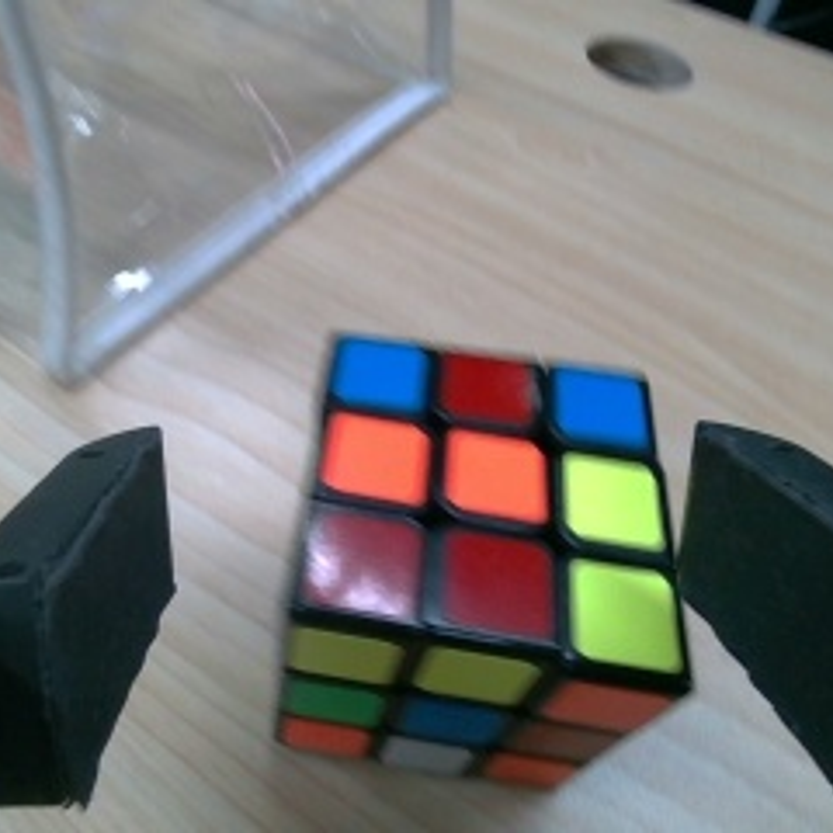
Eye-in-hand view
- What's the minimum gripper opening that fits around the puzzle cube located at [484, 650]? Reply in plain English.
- The physical width of the puzzle cube located at [484, 650] comes out to 53mm.
